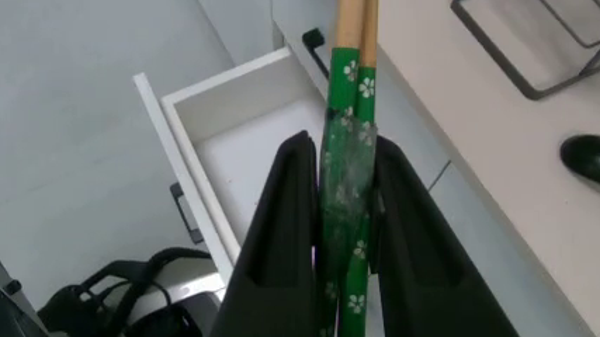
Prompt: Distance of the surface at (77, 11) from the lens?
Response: 1.384 m

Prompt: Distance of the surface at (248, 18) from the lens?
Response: 0.831 m

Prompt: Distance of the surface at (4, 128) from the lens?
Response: 1.249 m

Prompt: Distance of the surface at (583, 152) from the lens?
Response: 0.332 m

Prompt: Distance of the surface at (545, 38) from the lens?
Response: 0.382 m

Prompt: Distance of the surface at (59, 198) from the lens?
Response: 1.165 m

